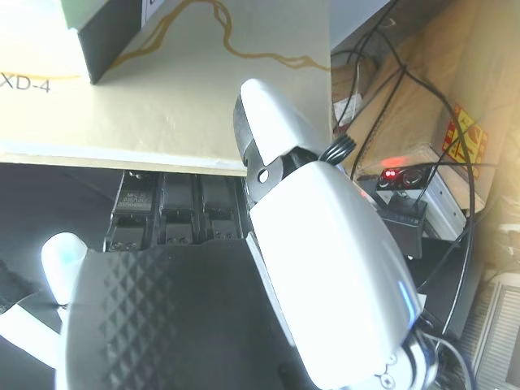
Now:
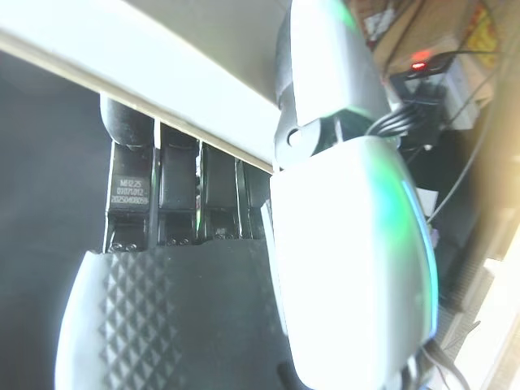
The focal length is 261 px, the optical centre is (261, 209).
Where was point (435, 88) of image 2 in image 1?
[414, 204]
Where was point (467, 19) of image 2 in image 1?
[444, 125]
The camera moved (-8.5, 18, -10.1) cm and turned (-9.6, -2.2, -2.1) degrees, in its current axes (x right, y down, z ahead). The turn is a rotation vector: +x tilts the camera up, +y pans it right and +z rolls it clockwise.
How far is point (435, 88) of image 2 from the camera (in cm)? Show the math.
In image 1: (414, 204)
Lens distortion: too large to triangulate
Depth by eye ≈ 51.5 cm
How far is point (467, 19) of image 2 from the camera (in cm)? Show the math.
In image 1: (444, 125)
Lens distortion: too large to triangulate
Depth by eye ≈ 47.1 cm
